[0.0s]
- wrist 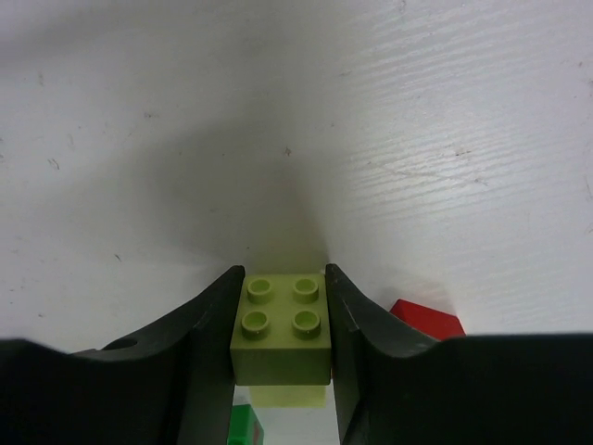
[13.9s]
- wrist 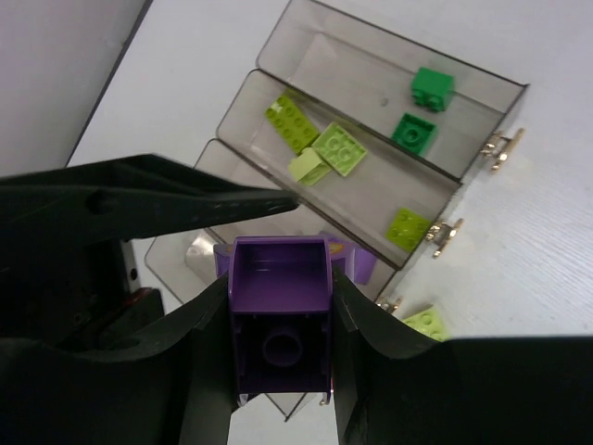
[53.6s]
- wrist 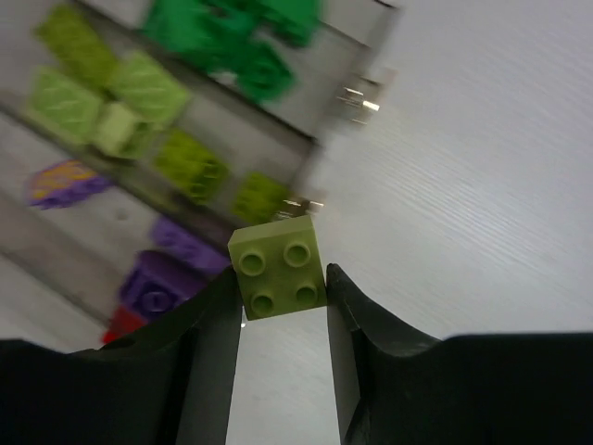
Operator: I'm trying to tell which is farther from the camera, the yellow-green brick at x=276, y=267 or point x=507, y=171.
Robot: point x=507, y=171
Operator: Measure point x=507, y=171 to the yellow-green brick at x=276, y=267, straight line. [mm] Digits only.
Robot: 188
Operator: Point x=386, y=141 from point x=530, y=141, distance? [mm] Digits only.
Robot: 92
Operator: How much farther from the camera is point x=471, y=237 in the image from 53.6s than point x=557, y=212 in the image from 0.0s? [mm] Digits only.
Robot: 106
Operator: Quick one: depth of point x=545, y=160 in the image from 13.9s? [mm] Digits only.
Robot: 294
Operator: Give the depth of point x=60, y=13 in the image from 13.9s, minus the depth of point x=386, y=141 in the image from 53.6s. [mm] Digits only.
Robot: 269
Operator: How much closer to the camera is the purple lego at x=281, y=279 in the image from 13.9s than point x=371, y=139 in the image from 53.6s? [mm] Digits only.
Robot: 122
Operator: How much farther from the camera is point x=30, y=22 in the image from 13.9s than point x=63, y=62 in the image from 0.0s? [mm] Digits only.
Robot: 385
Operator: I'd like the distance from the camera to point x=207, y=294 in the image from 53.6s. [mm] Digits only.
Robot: 109
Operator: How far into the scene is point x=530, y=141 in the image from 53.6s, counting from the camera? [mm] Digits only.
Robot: 236
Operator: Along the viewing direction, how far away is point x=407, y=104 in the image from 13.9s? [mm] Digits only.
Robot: 344
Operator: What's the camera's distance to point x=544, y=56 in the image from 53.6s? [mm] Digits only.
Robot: 230
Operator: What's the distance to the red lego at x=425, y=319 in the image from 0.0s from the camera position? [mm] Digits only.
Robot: 161
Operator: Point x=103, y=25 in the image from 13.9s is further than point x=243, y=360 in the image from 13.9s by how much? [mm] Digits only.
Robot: 445
